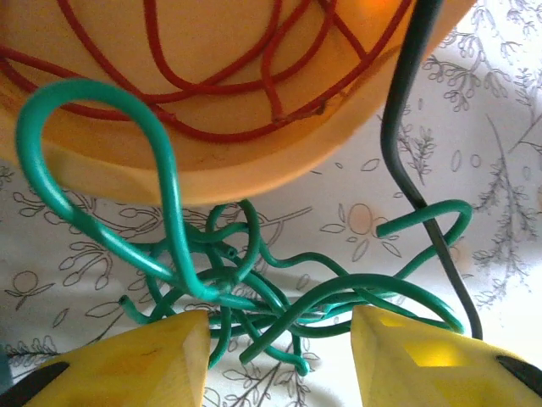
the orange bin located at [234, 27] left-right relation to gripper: left
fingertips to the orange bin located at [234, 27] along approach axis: 0.082 m
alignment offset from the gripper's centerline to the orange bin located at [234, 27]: 0.018 m left; 0.078 m up
